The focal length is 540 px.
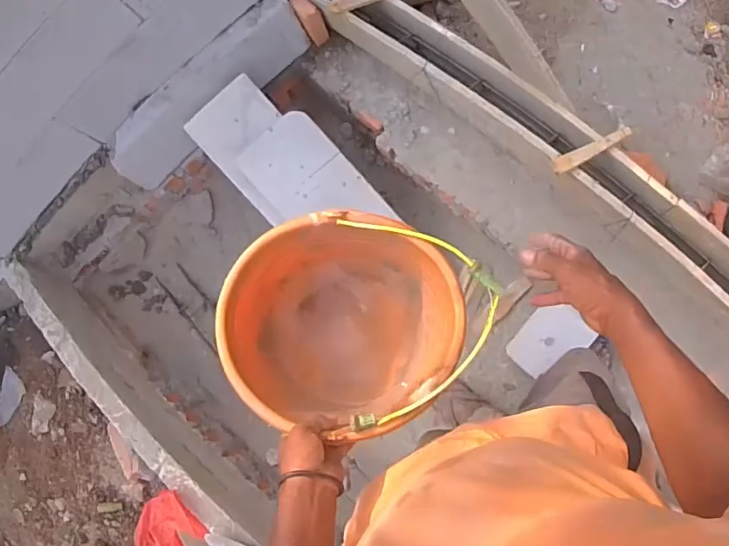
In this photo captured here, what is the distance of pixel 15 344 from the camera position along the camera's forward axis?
1.33 meters

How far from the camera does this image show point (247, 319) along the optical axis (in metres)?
0.67

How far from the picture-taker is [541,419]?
56.2cm

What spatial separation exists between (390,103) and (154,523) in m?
1.19

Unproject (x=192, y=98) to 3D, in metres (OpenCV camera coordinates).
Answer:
(-0.426, -0.424, 1.219)

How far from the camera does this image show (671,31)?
50.25 inches

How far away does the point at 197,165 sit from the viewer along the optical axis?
1404mm

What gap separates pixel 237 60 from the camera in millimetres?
1221

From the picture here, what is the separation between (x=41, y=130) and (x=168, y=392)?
738 millimetres

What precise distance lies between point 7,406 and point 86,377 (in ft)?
1.44

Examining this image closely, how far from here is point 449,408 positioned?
4.173 ft

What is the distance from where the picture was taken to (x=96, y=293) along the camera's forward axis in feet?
4.82

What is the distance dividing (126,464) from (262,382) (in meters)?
0.80

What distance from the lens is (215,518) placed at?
104.8cm

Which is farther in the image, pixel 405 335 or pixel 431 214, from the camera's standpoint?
pixel 431 214

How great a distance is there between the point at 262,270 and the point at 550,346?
2.596 feet

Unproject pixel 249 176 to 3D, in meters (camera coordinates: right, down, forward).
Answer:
(-0.272, -0.223, 1.225)

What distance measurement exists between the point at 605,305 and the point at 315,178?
830 mm

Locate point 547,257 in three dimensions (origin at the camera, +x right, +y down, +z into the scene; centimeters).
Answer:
(19.2, -1.5, 54.1)
